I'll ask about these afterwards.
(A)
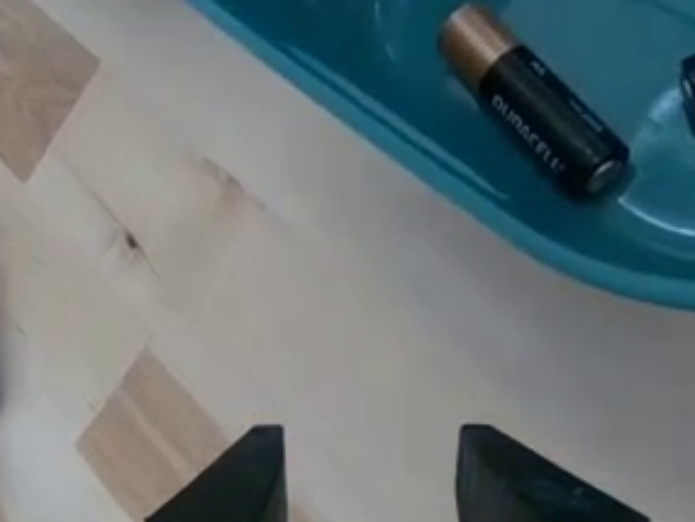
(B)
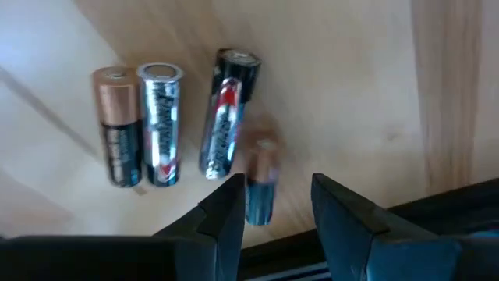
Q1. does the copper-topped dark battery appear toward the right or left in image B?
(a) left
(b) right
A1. (a)

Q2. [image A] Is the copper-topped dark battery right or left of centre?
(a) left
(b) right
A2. (b)

